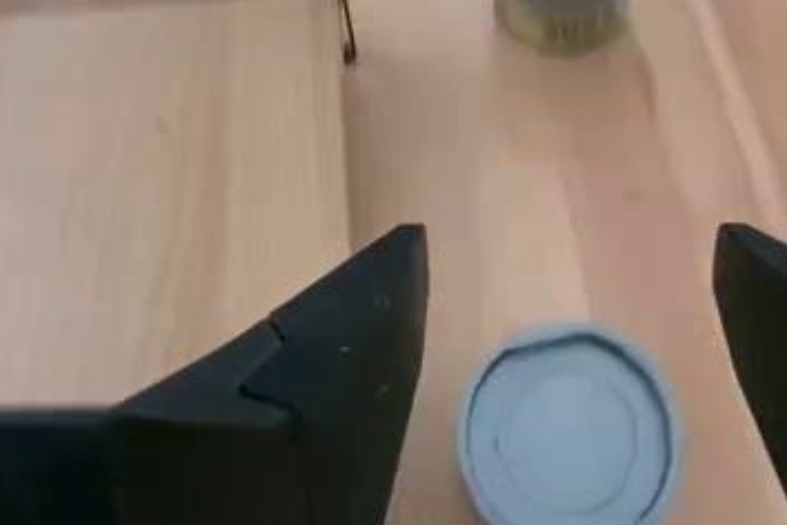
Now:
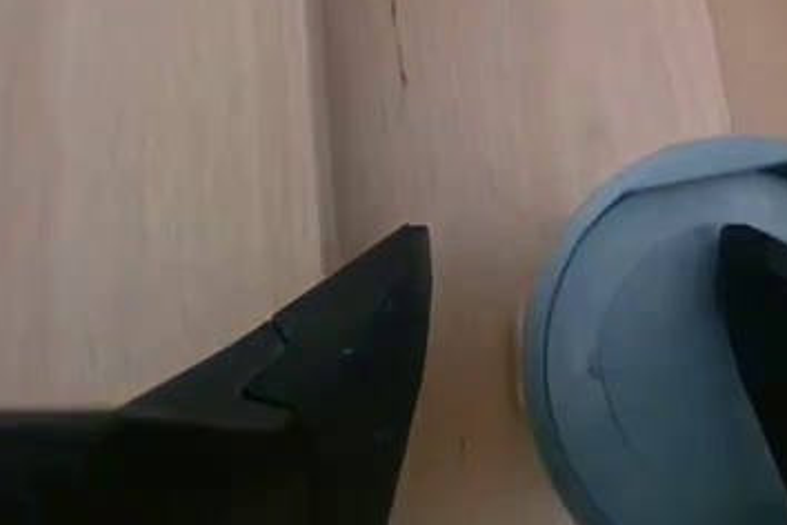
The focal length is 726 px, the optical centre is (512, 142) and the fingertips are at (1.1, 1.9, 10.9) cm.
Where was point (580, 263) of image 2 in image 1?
[487, 390]
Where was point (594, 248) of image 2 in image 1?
[494, 383]
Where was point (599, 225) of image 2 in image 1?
[496, 370]
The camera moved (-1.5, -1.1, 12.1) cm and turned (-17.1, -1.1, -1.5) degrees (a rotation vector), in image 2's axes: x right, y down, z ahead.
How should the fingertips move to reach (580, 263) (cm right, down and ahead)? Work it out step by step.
In image 1: (487, 390)
Lens distortion: small
With the camera's turn undone = (487, 390) rotated by (17.1, 1.1, 1.5) degrees = (499, 164)
Disparity in y = 164 − 263 = -99 px
Pixels from centre = 164 − 142 = 22 px
Depth = (focal length × move down − pixels from centre × move ahead) / disparity = (726 × (-1.1) − 22 × 12.1) / (-99) = (-798.6 − 266.2) / (-99) = -1064.8 / (-99) = 10.8 cm
Right of the camera = (x − centre x) × depth / focal length = (580 − 512) × 10.8 / 726 = 1.0 cm
Down from the camera = (y − centre y) × depth / focal length = (263 − 142) × 10.8 / 726 = 1.8 cm
Offset = (right, down, depth) − fingertips = (1.0, 1.8, 10.8) − (1.1, 1.9, 10.9) = (-0.1, -0.1, -0.1) cm
Would closing now pinch that exact spot? yes
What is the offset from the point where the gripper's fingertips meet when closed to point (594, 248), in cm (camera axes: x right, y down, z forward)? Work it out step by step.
In image 1: (494, 383)
Lens distortion: small
With the camera's turn undone = (494, 383) rotated by (17.1, 1.1, 1.5) degrees = (505, 158)
Disparity in y = 158 − 248 = -90 px
Pixels from centre = 158 − 142 = 16 px
Depth = (focal length × move down − pixels from centre × move ahead) / disparity = (726 × (-1.1) − 16 × 12.1) / (-90) = (-798.6 − 193.6) / (-90) = -992.2 / (-90) = 11.0 cm
Right of the camera = (x − centre x) × depth / focal length = (594 − 512) × 11.0 / 726 = 1.2 cm
Down from the camera = (y − centre y) × depth / focal length = (248 − 142) × 11.0 / 726 = 1.6 cm
Offset = (right, down, depth) − fingertips = (1.2, 1.6, 11.0) − (1.1, 1.9, 10.9) = (0.1, -0.3, 0.1) cm
Would closing now pinch that exact spot? yes
